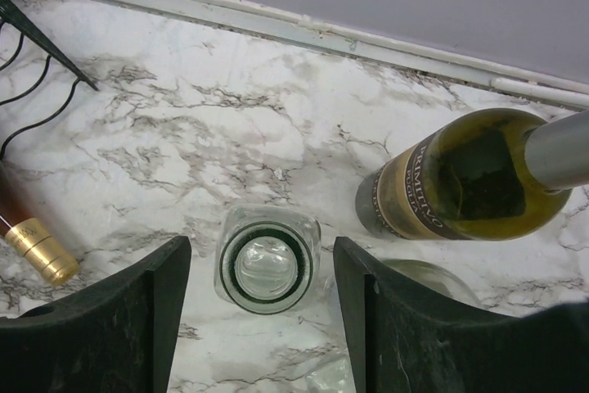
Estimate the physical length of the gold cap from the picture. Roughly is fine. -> around 7 centimeters
